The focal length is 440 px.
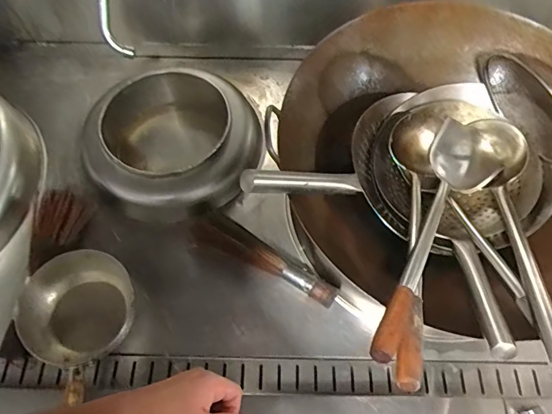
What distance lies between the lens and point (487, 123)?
80.1cm

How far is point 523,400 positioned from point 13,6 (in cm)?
125.8

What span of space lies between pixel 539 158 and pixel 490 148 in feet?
0.27

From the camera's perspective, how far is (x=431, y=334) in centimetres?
77.3

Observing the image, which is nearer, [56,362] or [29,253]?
[56,362]

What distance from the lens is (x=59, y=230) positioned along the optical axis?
81.8cm

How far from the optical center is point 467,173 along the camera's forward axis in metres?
0.80

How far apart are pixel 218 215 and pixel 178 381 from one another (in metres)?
0.37

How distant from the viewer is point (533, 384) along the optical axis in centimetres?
72.9

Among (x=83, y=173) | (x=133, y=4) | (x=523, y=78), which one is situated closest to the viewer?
(x=523, y=78)

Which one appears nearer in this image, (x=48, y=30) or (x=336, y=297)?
(x=336, y=297)

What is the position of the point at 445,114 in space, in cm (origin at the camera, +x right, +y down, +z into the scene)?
(32.5, -17.8, 84.9)

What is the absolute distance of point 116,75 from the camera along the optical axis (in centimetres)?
109.1

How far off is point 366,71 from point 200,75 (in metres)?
0.36

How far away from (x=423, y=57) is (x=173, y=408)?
0.78 meters

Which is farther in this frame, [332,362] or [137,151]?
[137,151]

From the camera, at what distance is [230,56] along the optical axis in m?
1.08

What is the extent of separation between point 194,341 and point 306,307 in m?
0.20

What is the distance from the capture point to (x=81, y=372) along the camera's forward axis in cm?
67.1

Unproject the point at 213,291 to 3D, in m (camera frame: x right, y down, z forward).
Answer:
(-0.110, 0.151, 0.785)

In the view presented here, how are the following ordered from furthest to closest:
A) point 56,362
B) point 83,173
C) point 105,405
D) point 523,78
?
1. point 83,173
2. point 523,78
3. point 56,362
4. point 105,405

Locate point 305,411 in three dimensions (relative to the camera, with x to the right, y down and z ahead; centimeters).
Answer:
(4.4, 30.8, 66.5)

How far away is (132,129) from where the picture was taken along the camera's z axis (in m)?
1.03
